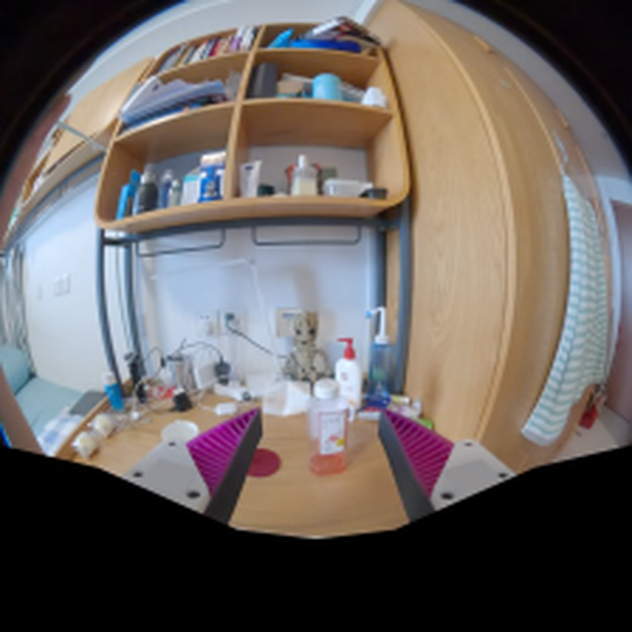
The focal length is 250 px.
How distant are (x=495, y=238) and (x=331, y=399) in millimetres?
378

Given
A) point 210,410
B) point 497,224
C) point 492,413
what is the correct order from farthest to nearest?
point 210,410 → point 492,413 → point 497,224

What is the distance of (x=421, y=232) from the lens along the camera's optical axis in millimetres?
534

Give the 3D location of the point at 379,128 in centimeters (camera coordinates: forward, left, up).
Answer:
(55.2, -18.4, 55.0)

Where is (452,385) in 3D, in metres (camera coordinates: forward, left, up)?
(0.449, -0.286, -0.147)

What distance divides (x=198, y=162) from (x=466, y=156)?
0.779 meters

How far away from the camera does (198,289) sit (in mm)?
728

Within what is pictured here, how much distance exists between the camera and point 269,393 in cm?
59.8

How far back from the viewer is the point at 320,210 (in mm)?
562

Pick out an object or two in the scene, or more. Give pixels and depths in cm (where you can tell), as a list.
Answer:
- small clear cup [328, 427]
- wooden side panel [466, 255]: 39.1 cm
- red coaster [263, 464]: 42.0 cm
- curtain [579, 283]
- wooden desk [311, 503]: 32.4 cm
- red label [334, 447]: 37.9 cm

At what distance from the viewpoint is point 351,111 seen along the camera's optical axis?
47.3 centimetres

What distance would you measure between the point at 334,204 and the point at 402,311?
12.63 inches

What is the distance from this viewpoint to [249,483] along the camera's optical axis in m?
0.363

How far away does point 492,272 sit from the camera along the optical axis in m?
0.329

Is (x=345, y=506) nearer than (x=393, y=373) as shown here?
Yes

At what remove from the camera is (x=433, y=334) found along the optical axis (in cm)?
52.8

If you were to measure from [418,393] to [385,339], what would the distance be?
17.7 cm

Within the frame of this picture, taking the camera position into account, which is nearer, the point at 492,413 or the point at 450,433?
the point at 492,413
